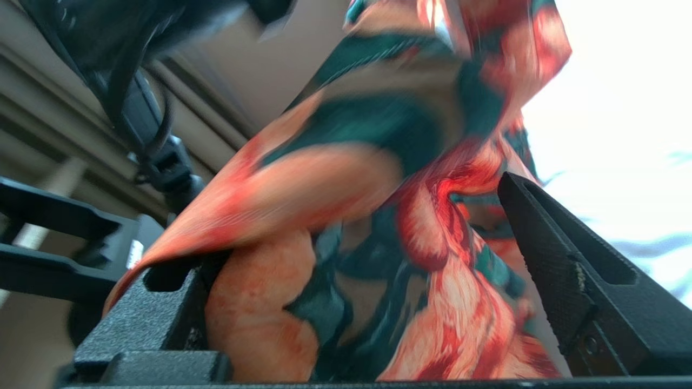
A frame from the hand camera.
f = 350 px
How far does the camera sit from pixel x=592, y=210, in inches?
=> 13.7 inches
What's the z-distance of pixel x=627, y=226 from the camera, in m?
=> 0.323 metres
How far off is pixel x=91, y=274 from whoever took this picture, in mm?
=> 313 millimetres
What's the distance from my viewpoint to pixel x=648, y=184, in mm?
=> 334 millimetres
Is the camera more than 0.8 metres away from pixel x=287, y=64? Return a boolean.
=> true
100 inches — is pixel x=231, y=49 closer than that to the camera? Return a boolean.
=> true
